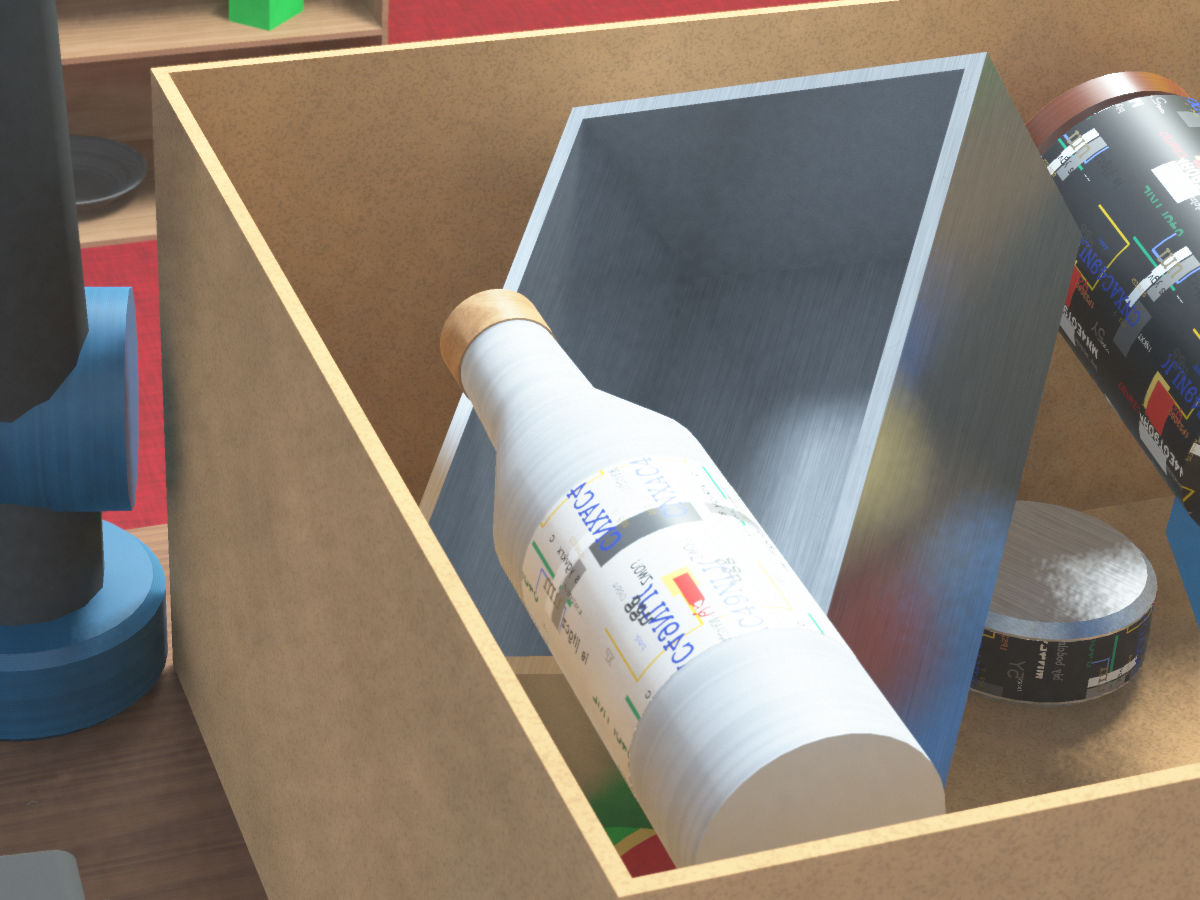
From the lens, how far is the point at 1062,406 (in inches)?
40.73

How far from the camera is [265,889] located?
0.857m

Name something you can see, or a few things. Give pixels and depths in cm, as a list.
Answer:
- bottle (675,611): 63.7 cm

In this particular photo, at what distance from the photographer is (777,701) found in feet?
1.986

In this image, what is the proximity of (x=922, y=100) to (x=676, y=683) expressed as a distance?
25.0cm

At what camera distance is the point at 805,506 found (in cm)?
82.2

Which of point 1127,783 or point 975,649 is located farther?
point 975,649

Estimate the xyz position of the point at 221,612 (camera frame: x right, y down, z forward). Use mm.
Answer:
(-116, 50, 860)

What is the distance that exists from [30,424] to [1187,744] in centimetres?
39.6

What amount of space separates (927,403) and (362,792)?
181 millimetres

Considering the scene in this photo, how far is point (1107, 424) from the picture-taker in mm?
1047

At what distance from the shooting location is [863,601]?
0.706 meters

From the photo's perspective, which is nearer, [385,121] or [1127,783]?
[1127,783]

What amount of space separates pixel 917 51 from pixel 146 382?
1503 millimetres

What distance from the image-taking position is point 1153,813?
1.860 feet

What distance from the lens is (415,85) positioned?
0.873 metres

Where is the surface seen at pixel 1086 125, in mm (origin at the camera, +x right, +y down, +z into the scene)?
(155, -103, 888)

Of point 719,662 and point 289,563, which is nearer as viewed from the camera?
point 719,662
